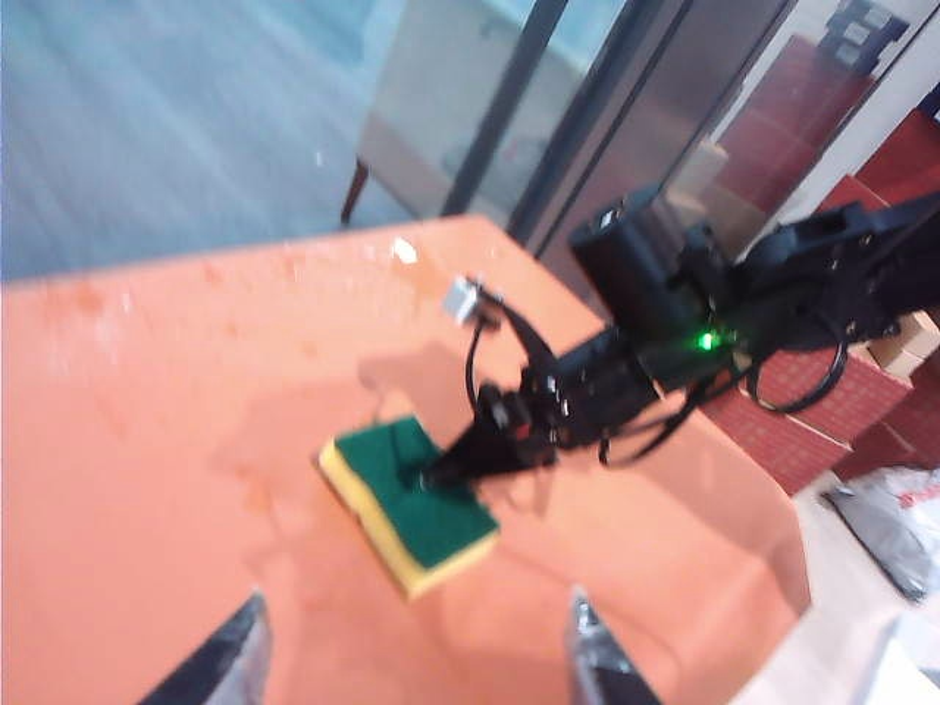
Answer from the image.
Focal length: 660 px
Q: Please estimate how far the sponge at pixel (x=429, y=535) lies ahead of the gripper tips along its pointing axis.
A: 22.5 centimeters
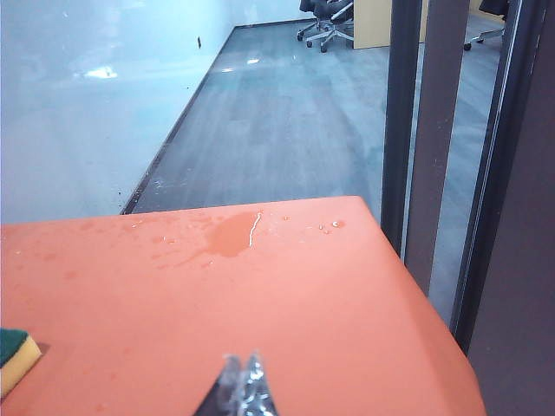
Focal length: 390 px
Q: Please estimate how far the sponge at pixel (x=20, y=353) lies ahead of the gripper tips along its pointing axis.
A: 13.5 centimeters
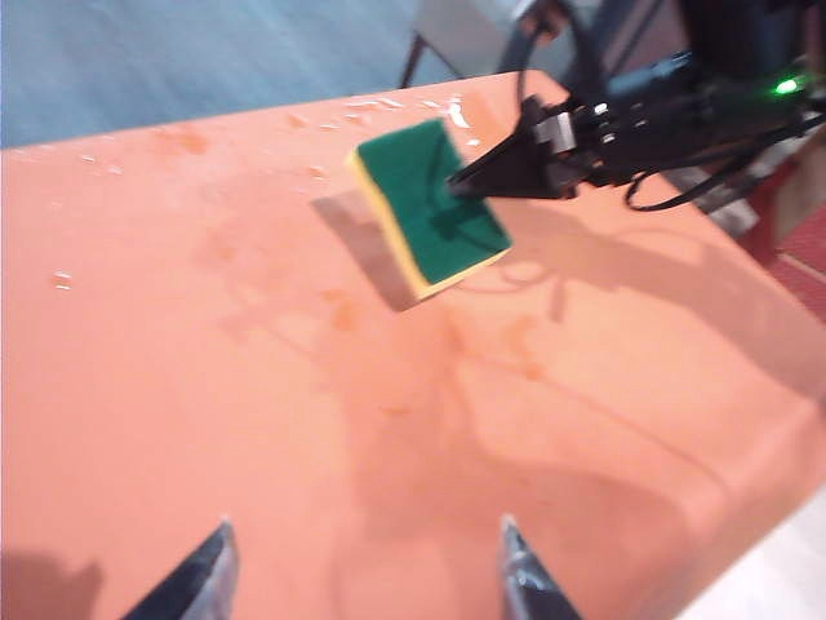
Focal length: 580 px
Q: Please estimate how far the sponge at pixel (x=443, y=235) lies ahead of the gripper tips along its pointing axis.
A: 29.3 centimeters
